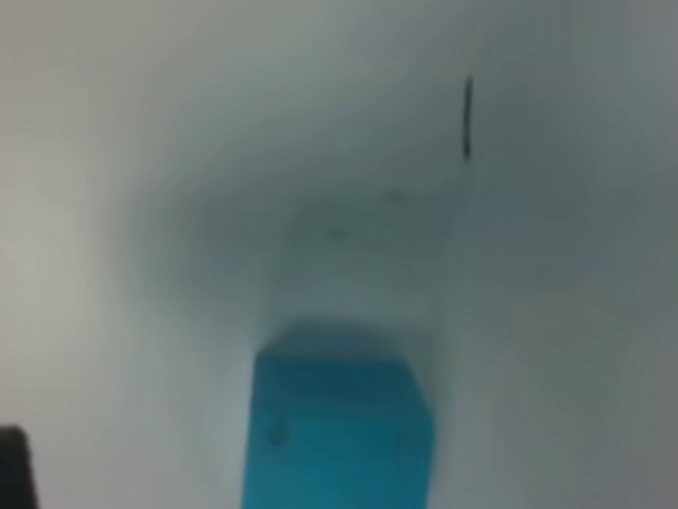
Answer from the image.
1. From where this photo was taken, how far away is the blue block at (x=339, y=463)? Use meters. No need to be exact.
~0.18 meters
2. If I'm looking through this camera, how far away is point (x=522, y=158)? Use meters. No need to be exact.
~0.21 meters
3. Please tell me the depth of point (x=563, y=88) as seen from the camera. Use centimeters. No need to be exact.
~21 centimeters
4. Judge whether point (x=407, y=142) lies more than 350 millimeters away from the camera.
nope
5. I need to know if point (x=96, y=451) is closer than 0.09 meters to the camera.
nope
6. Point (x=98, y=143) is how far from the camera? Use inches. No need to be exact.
~8 inches
